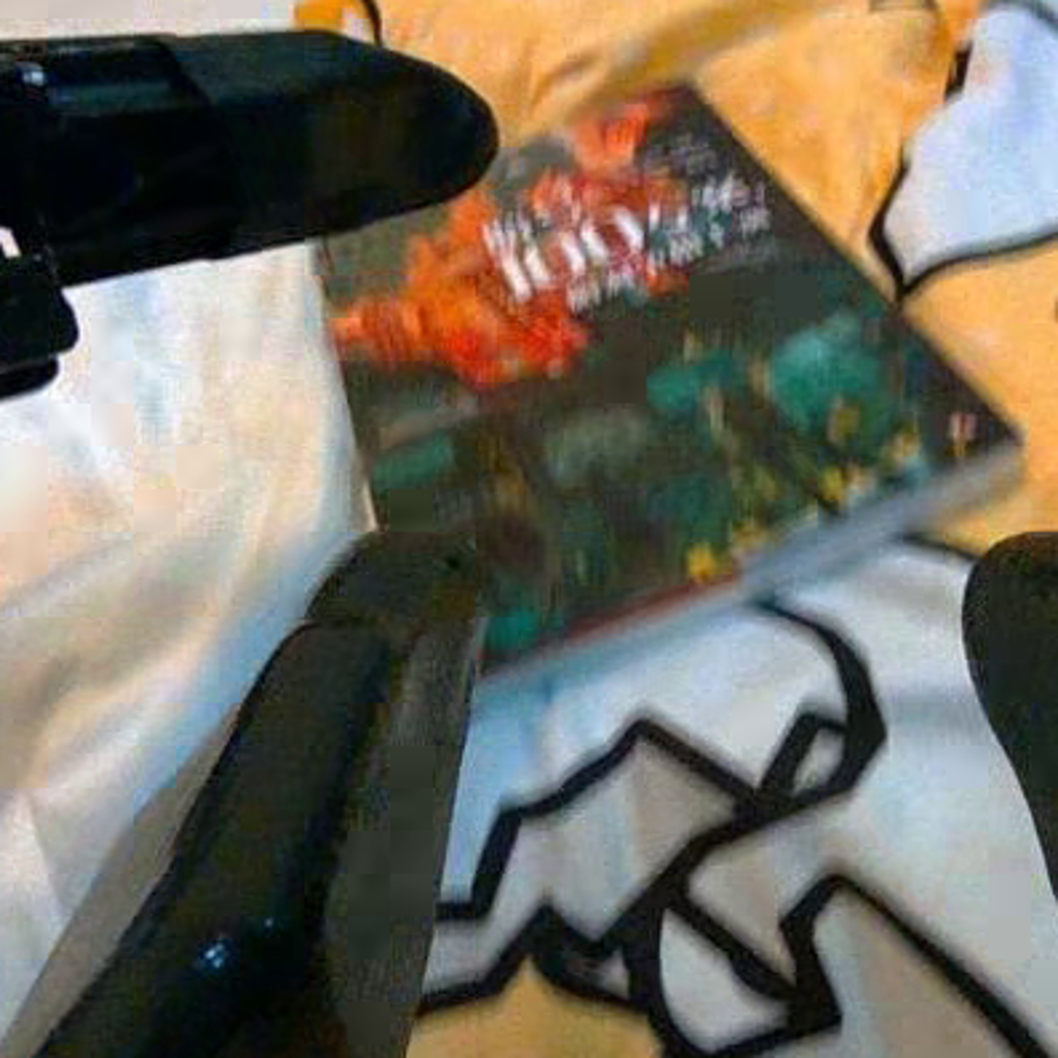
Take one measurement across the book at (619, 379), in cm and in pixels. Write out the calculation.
True size: about 13.7 cm
Edges: (369, 493), (858, 271)
Size in pixels = sqrt((858 - 369)^2 + (493 - 271)^2) = 537 px
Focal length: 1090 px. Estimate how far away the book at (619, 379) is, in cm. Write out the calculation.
Distance from the camera = focal length * true size / size in pixels = 1090 * 13.7 / 537 = 27.8 cm
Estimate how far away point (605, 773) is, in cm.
20.8
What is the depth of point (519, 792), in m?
0.210
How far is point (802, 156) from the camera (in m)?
0.326
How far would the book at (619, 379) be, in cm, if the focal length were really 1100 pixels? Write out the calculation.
Distance from the camera = focal length * true size / size in pixels = 1100 * 13.7 / 537 = 28.1 cm
